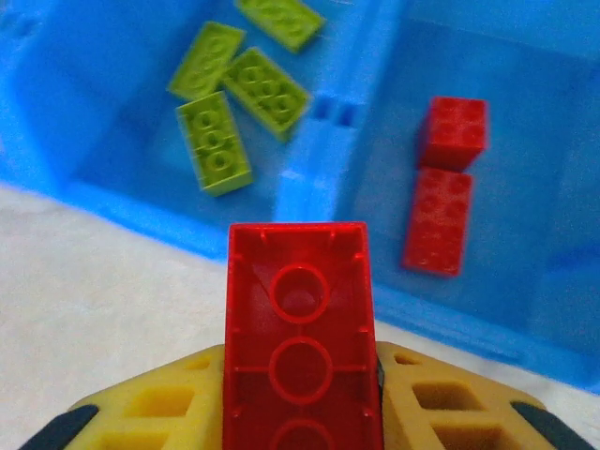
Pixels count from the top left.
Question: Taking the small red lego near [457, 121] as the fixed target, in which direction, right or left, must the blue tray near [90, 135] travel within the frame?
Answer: right

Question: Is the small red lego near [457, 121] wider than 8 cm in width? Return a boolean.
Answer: false

